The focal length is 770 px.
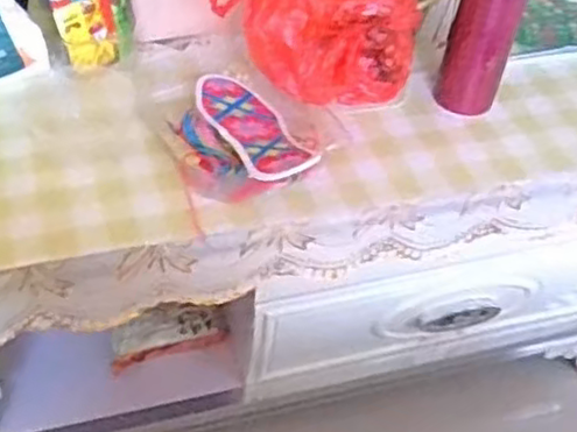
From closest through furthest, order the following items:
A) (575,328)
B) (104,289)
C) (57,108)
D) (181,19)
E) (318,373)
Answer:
(104,289)
(57,108)
(181,19)
(318,373)
(575,328)

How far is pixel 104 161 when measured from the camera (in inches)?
30.61

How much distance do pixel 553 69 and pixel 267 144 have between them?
0.411 metres

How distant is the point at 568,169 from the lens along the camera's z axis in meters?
0.849

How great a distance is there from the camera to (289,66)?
0.771m

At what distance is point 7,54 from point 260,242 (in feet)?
1.173

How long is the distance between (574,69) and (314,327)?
44.7cm

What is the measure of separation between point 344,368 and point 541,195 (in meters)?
0.356

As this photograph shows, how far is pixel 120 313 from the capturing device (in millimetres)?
758

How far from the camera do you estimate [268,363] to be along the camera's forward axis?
3.240 ft

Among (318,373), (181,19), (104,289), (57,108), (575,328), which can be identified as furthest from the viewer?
(575,328)

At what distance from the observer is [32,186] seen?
29.62 inches

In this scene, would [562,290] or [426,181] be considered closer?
[426,181]

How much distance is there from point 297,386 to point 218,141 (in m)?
0.396

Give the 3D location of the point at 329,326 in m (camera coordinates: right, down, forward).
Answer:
(0.050, 0.138, 0.969)

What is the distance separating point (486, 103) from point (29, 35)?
0.525 metres

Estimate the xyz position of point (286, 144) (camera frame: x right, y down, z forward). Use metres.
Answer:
(-0.003, -0.070, 0.757)

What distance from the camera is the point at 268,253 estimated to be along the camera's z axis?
781mm

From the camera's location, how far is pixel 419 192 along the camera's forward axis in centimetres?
80.7

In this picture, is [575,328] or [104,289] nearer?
[104,289]

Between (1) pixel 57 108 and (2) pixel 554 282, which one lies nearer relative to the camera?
(1) pixel 57 108

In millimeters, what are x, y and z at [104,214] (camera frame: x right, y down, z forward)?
(-178, -1, 737)

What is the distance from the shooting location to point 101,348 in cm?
102.7
